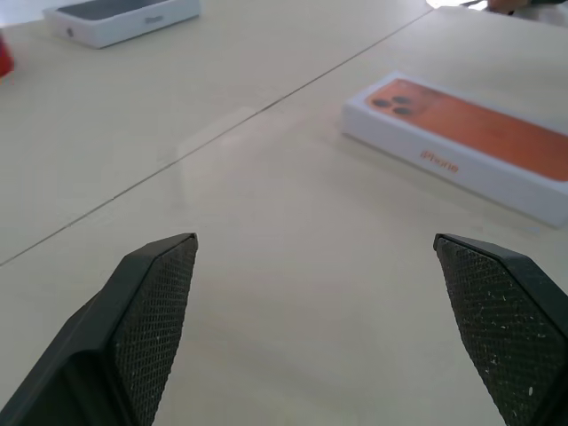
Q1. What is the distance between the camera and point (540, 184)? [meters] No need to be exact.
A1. 0.23 m

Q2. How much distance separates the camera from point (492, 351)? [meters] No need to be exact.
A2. 0.07 m

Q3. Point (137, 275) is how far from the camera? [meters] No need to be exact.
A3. 0.07 m

